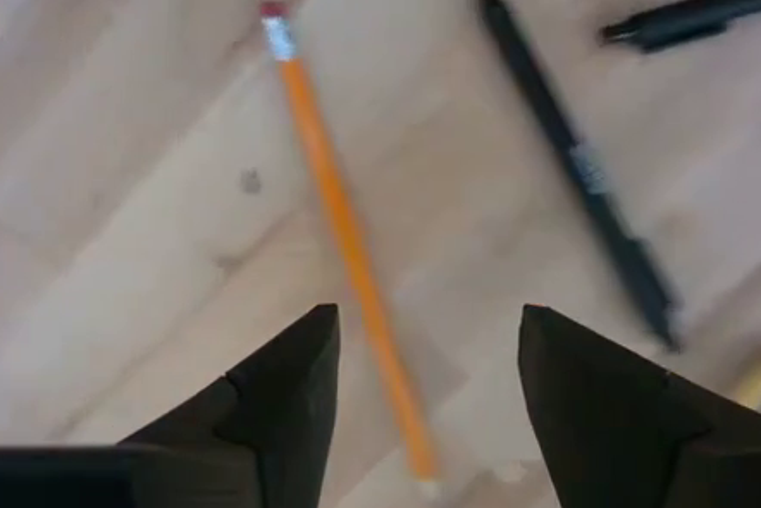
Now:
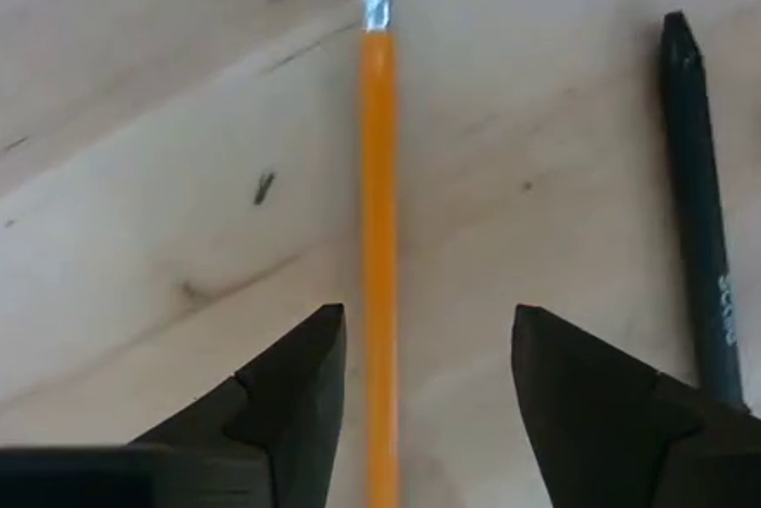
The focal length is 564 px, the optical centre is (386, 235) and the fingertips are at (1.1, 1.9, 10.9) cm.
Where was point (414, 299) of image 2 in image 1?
[369, 229]
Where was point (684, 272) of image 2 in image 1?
[556, 156]
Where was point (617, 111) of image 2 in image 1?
[468, 55]
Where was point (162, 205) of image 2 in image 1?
[191, 210]
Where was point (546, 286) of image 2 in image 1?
[459, 193]
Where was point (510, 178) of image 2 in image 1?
[409, 124]
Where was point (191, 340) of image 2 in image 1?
[236, 296]
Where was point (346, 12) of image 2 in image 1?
[266, 54]
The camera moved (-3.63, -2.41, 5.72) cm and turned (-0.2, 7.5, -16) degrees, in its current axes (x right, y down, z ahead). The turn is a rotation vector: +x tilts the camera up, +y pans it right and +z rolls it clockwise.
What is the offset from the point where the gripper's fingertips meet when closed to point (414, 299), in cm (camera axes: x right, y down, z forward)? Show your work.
Same point in image 1: (369, 229)
Lens distortion: small
With the camera's turn undone = (369, 229) rotated by (0.2, -7.5, 16) degrees = (298, 212)
Parallax in x = 298 - 414 = -116 px
Pixels from centre = 298 - 386 = -88 px
Depth = (focal length * move right - pixels from centre * move ahead) / parallax = (564 * (-3.63) - (-88) * 5.72) / (-116) = (-2047.32 - (-503.36)) / (-116) = -1543.96 / (-116) = 13.3 cm
Right of the camera = (x - centre x) * depth / focal length = (414 - 386) * 13.3 / 564 = 0.7 cm
Down from the camera = (y - centre y) * depth / focal length = (299 - 235) * 13.3 / 564 = 1.5 cm
Offset = (right, down, depth) - fingertips = (0.7, 1.5, 13.3) - (1.1, 1.9, 10.9) = (-0.4, -0.4, 2.4) cm
Is that point where the fingertips would close? no
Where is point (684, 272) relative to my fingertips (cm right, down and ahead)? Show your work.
Same point in image 1: (556, 156)
Lens distortion: small
With the camera's turn undone = (556, 156) rotated by (0.2, -7.5, 16) degrees = (494, 195)
Parallax in x = 494 - 684 = -190 px
Pixels from centre = 494 - 386 = 108 px
Depth = (focal length * move right - pixels from centre * move ahead) / parallax = (564 * (-3.63) - 108 * 5.72) / (-190) = (-2047.32 - 617.76) / (-190) = -2665.08 / (-190) = 14.0 cm
Right of the camera = (x - centre x) * depth / focal length = (684 - 386) * 14.0 / 564 = 7.4 cm
Down from the camera = (y - centre y) * depth / focal length = (272 - 235) * 14.0 / 564 = 0.9 cm
Offset = (right, down, depth) - fingertips = (7.4, 0.9, 14.0) - (1.1, 1.9, 10.9) = (6.3, -1.0, 3.1) cm
Is that point where the fingertips would close? no
